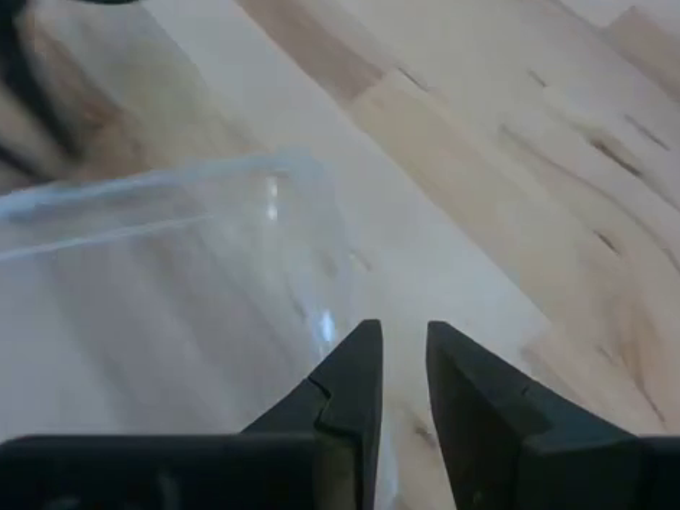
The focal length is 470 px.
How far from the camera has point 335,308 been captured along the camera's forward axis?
8.42 inches

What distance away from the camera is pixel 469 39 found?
0.250 m

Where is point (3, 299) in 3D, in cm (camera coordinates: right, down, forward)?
(-16.9, 2.3, 24.1)

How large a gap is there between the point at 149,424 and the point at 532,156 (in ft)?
0.706

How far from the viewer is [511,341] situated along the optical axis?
0.648 feet

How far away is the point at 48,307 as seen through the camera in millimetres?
236

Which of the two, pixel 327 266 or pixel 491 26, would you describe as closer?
pixel 327 266

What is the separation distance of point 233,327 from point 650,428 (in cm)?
18.0

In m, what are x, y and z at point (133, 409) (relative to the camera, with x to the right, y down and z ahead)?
(-0.092, 0.069, 0.213)

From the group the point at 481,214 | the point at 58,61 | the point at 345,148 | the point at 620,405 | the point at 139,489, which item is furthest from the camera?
the point at 58,61

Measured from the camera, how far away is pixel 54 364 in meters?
0.226

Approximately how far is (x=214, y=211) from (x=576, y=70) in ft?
0.649

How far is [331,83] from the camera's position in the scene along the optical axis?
0.835 feet

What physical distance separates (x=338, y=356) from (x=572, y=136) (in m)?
0.194

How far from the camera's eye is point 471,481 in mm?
76

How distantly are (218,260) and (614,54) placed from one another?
0.740 ft

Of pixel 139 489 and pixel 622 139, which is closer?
pixel 139 489

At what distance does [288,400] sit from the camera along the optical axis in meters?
0.068

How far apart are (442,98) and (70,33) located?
232 mm

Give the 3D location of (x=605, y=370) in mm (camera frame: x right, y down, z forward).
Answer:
(110, 48, 188)

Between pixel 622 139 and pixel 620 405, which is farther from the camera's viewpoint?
pixel 622 139

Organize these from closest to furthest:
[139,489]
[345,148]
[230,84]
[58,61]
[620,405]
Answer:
[139,489] → [620,405] → [345,148] → [230,84] → [58,61]

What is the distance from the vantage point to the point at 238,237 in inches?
9.16
